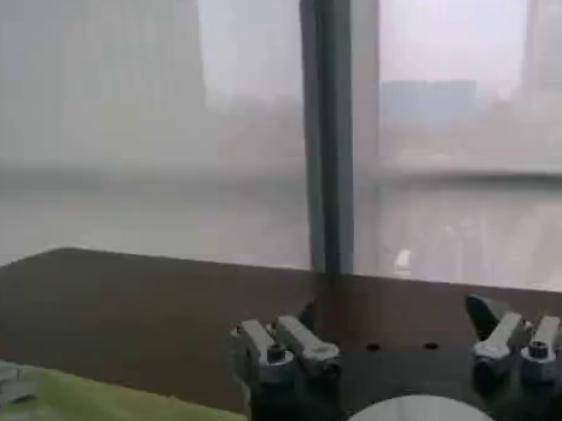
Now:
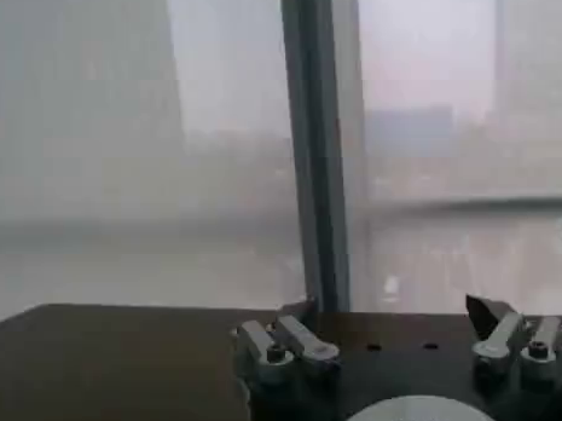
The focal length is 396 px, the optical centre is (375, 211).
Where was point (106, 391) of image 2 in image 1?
[112, 337]
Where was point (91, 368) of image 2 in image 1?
[99, 315]
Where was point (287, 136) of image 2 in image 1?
[298, 100]
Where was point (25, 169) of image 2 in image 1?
[46, 123]
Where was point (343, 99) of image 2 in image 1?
[359, 64]
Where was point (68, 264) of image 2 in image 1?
[85, 218]
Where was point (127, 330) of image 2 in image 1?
[136, 283]
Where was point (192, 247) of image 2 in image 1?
[204, 208]
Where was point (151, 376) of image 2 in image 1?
[155, 327]
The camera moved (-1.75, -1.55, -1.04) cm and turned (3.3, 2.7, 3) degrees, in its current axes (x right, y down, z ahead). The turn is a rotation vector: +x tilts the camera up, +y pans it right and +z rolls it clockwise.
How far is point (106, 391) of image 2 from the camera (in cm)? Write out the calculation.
In image 1: (112, 337)
Lens distortion: small
With the camera's turn undone = (112, 337) rotated by (-3.3, -2.7, -3) degrees = (86, 382)
Disparity in x = 86 − 106 = -20 px
Pixels from centre = 86 − 375 = -289 px
Depth = (focal length × move right − pixels from centre × move ahead) / disparity = (396 × (-1.75) − (-289) × (-1.04)) / (-20) = (-693 − 300.56) / (-20) = -993.56 / (-20) = 49.7 cm
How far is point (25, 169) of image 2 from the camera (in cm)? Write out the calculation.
In image 1: (46, 123)
Lens distortion: too large to triangulate
Estimated depth ≈ 85.9 cm
